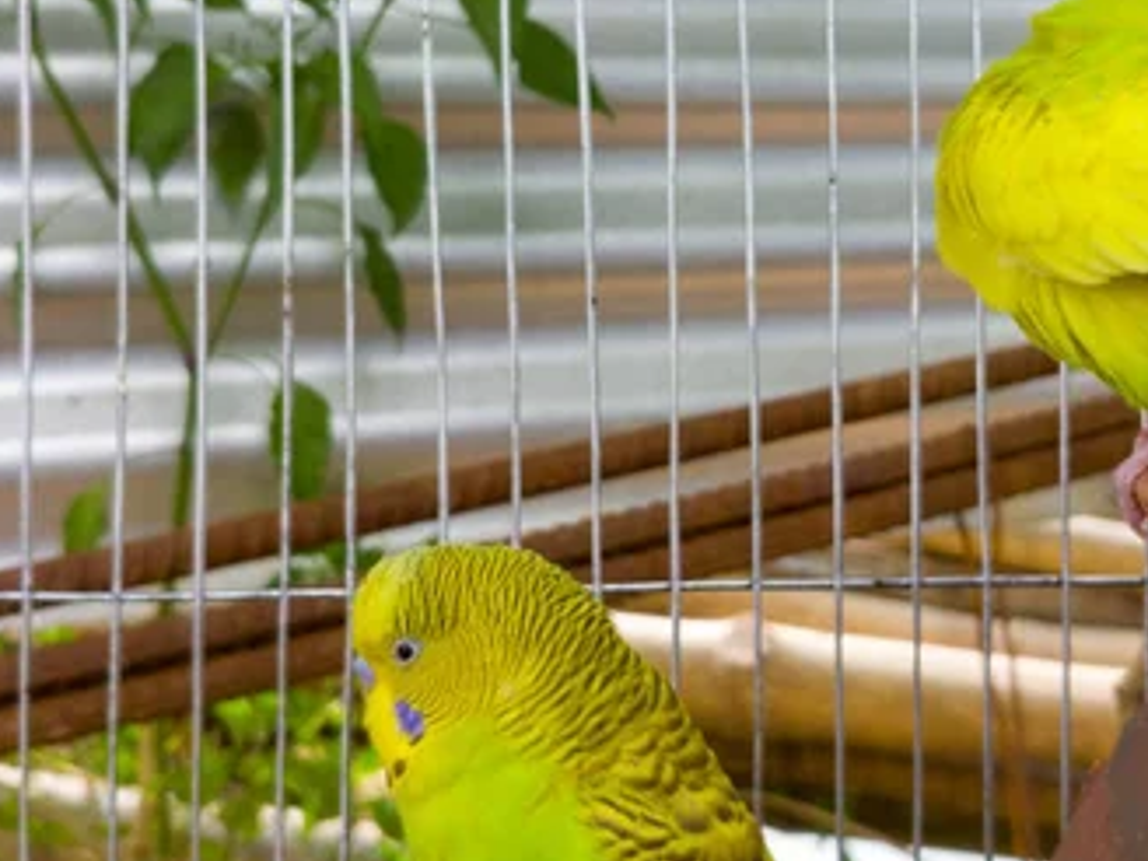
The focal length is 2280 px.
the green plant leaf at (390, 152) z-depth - 55.1 centimetres
